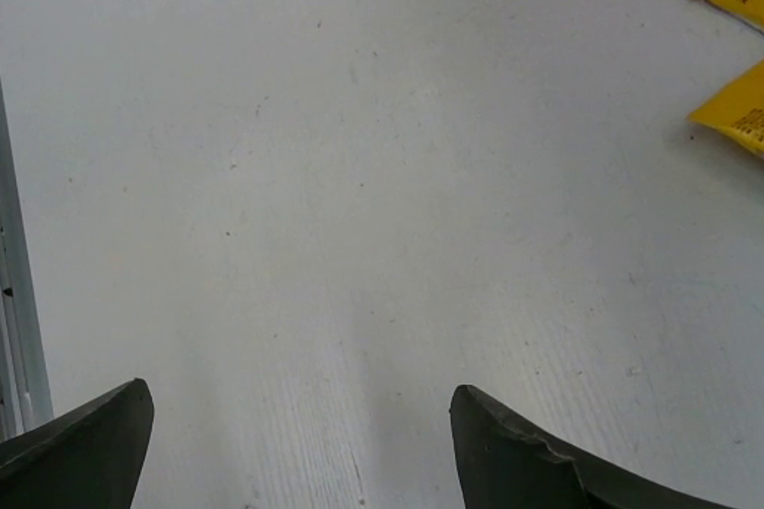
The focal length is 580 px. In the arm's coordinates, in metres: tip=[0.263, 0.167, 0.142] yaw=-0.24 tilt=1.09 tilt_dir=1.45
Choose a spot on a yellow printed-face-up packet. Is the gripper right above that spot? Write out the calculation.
Yellow printed-face-up packet: pixel (755, 110)
Going straight down, the gripper lands at: (370, 419)
Offset right in the picture ≈ 0.161 m
Offset up in the picture ≈ 0.121 m
Picture right, in the arm's axes = (cos(yaw), sin(yaw)) = (cos(-0.24), sin(-0.24)) = (0.971, -0.238)
Picture up, in the arm's axes = (-sin(yaw), cos(yaw)) = (0.238, 0.971)
Move = offset right × picture right + offset up × picture up = 0.161 × (0.971, -0.238) + 0.121 × (0.238, 0.971) = (0.185, 0.079) m
New position = tip + move = (0.263, 0.167) + (0.185, 0.079) = (0.448, 0.246) m
Distance to move = √(0.185² + 0.079²) = 0.201 m
Lined up (within 0.02 m)? 0.201 ≥ 0.02, so no
